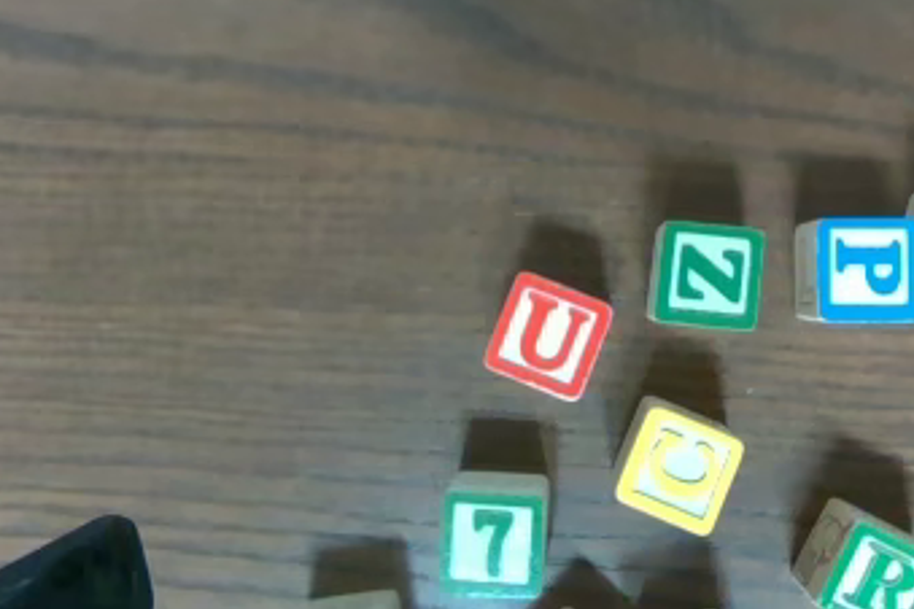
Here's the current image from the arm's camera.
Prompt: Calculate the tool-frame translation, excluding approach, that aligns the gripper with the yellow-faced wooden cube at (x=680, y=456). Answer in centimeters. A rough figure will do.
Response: You'd move 3 centimeters to the right and 9 centimeters down.

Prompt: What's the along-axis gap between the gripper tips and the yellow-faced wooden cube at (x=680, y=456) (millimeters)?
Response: Approximately 132 millimeters.

